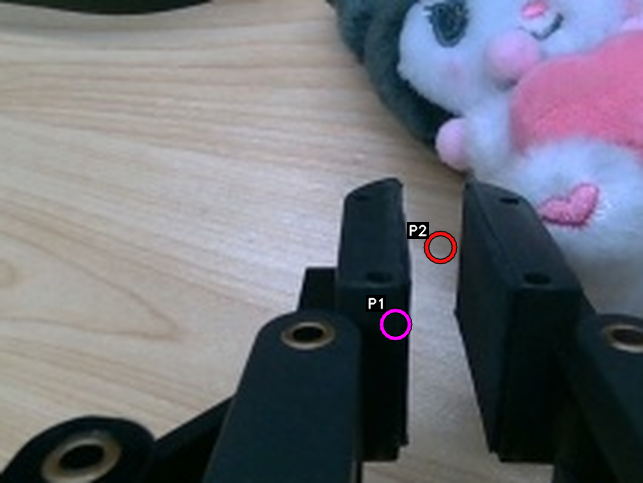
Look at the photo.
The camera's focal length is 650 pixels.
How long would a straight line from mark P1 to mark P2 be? 72 millimeters
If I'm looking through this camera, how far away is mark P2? 145 millimeters
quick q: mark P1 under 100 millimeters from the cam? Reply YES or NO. YES
